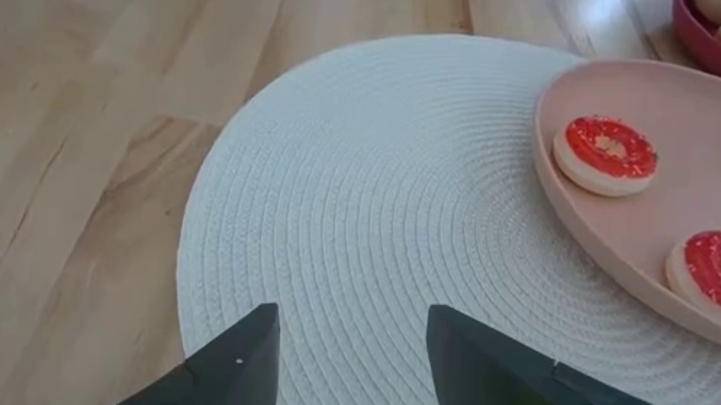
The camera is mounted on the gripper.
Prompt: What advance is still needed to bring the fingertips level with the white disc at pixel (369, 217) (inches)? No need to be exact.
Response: About 4in.

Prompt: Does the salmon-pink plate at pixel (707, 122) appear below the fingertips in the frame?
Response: No.

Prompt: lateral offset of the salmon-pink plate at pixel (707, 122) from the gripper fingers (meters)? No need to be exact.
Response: 0.22m right, approximately.

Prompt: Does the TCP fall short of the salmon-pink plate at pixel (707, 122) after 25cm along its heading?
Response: no

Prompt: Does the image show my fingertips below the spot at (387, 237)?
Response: Yes.

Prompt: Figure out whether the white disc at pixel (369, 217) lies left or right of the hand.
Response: Confirmed: right.

